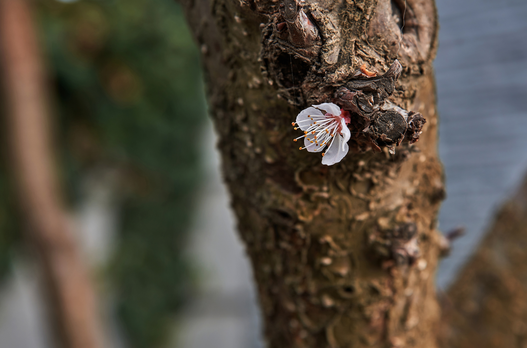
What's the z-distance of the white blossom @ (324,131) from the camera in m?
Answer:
Around 0.210 m.
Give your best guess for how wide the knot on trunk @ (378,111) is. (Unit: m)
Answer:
That'd be about 0.030 m.
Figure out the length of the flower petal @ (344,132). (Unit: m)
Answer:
close to 0.013 m
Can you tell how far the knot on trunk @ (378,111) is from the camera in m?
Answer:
It's 0.194 m away.
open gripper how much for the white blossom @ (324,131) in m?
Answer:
0.025 m wide.
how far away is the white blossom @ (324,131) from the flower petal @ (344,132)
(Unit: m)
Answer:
Estimated: 0.014 m.
